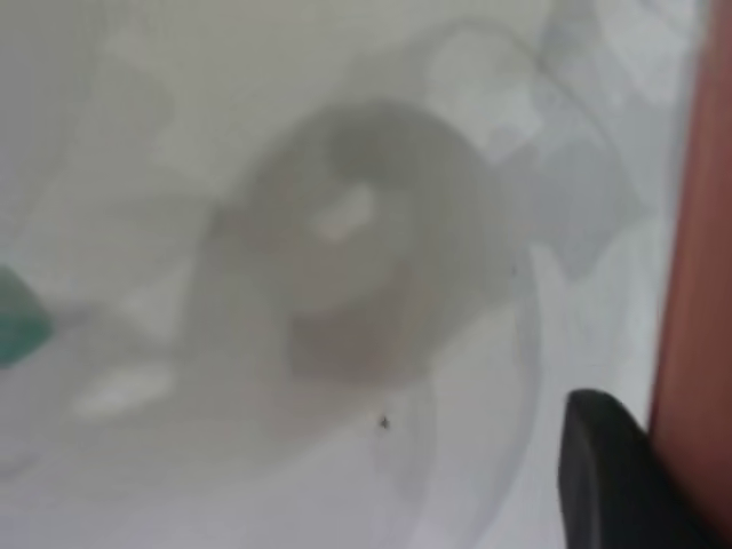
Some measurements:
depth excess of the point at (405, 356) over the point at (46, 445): 7 centimetres
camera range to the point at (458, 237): 33 centimetres
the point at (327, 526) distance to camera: 28 centimetres
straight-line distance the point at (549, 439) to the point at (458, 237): 11 centimetres
